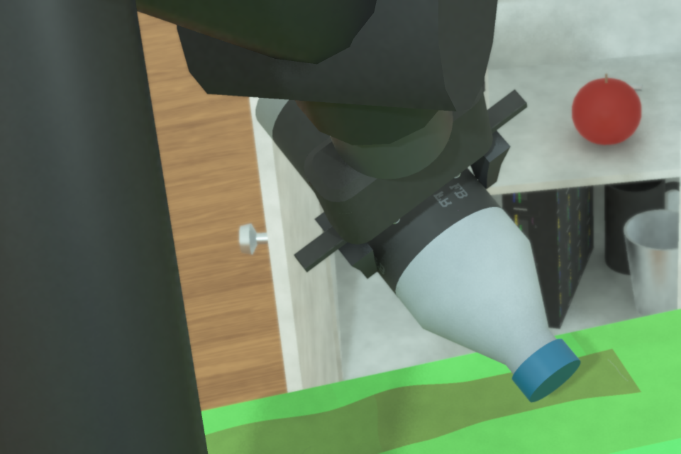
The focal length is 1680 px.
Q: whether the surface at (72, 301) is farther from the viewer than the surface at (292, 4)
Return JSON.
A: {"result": false}
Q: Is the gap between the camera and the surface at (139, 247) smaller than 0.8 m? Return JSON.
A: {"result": true}
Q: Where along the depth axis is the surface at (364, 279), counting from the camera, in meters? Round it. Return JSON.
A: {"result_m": 2.06}
